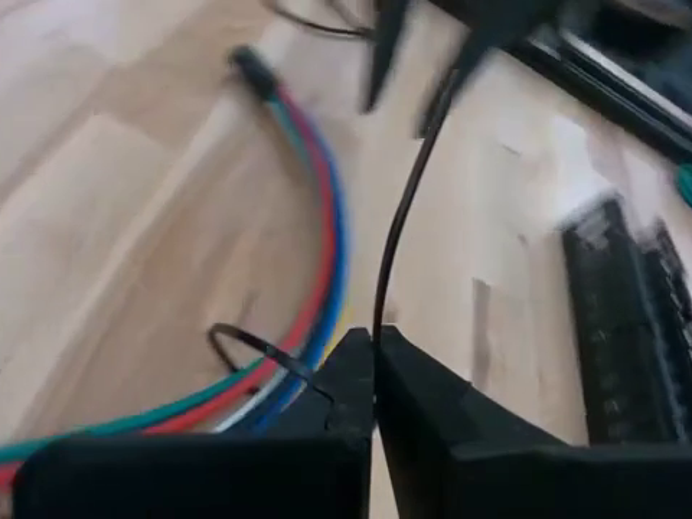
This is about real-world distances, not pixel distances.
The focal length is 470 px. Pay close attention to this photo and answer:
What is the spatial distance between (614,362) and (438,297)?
10.7 centimetres

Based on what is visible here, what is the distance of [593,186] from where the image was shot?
1.389ft

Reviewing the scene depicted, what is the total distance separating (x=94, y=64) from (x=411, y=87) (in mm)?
227

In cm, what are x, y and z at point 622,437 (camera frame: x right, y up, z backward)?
(14.1, -9.1, -24.2)

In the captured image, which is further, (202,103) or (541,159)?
(541,159)

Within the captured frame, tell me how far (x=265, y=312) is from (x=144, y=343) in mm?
53

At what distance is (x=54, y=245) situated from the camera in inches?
6.78

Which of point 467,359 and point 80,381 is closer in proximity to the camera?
point 80,381

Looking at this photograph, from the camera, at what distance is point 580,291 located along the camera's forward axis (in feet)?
1.021

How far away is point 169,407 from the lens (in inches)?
6.41

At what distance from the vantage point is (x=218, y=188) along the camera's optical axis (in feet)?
0.746

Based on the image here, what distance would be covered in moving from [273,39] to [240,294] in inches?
7.84

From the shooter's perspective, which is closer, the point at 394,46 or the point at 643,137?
the point at 394,46

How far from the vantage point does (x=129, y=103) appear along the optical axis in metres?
0.228

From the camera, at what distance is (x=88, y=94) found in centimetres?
22.0

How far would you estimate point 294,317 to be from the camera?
0.210 metres

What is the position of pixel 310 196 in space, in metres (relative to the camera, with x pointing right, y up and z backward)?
(-0.019, 0.034, -0.254)
